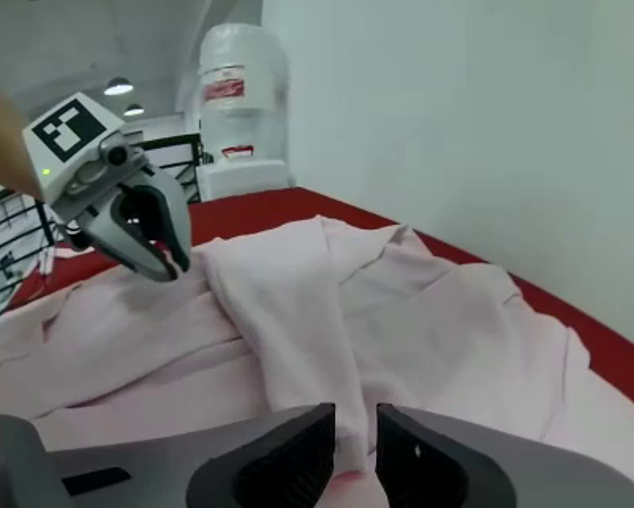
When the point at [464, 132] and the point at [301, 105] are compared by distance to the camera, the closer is the point at [464, 132].
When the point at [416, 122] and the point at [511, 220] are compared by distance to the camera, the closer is the point at [511, 220].
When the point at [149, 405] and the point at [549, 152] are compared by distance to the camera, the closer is the point at [149, 405].
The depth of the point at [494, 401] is 0.118 m.
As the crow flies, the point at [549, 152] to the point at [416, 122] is 0.250 m.
